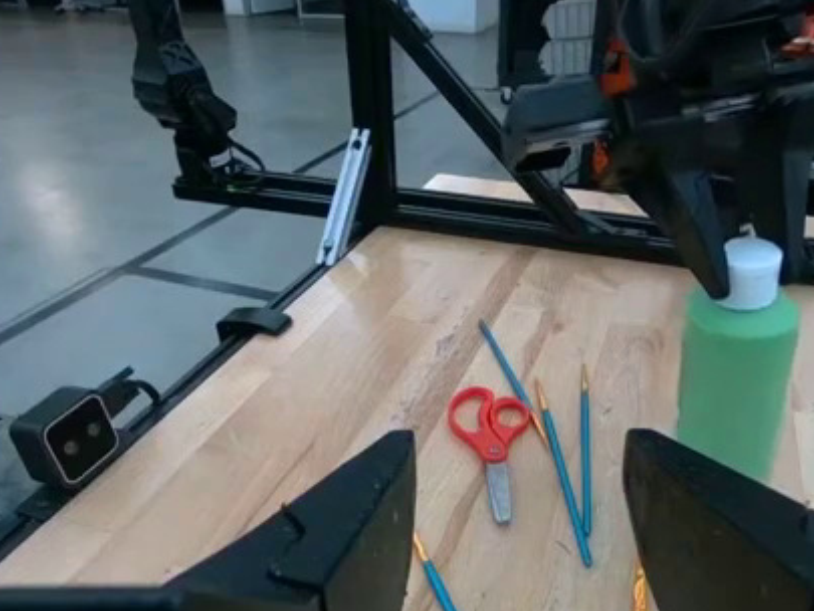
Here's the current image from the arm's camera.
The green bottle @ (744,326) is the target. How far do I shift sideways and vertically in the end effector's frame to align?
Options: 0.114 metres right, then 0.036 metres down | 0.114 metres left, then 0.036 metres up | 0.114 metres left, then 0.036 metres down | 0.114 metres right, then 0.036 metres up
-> 0.114 metres right, then 0.036 metres down
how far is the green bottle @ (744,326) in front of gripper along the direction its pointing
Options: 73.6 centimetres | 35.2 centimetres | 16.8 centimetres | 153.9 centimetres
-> 16.8 centimetres
